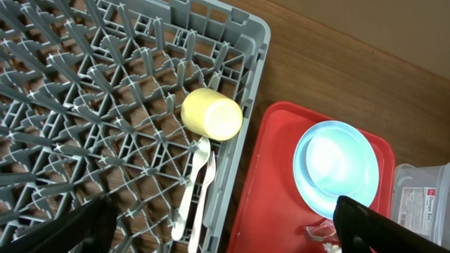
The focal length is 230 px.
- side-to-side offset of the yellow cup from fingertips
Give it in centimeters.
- left 1.7 cm
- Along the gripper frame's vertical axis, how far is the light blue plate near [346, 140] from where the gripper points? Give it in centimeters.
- down 14.5 cm
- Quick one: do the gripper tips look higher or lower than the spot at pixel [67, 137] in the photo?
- lower
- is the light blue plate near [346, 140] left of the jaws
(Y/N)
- N
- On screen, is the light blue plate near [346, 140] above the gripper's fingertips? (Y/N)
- Y
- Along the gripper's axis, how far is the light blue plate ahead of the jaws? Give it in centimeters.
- approximately 31.4 cm
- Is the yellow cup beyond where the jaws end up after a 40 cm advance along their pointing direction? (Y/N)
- N
